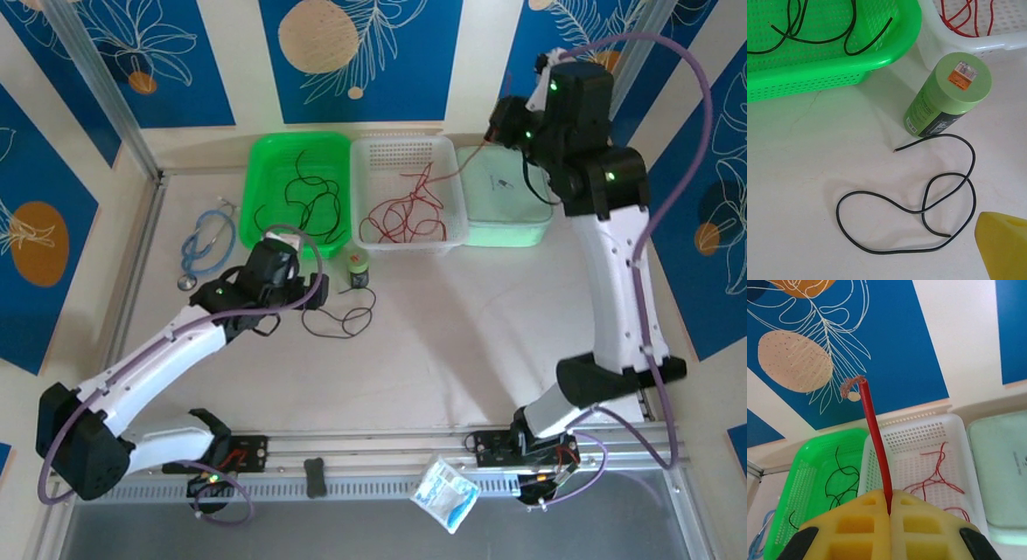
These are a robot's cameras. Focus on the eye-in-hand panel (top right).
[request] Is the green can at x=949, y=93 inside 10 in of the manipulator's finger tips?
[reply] Yes
